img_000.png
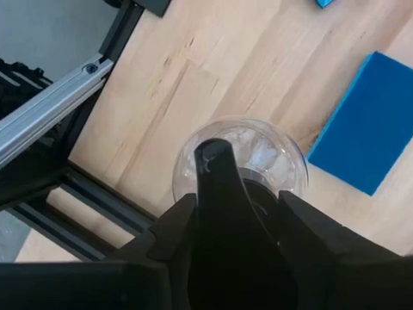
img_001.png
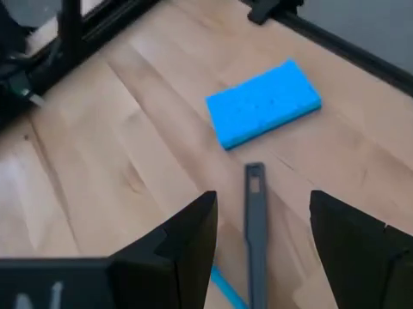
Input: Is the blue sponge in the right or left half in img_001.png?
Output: right
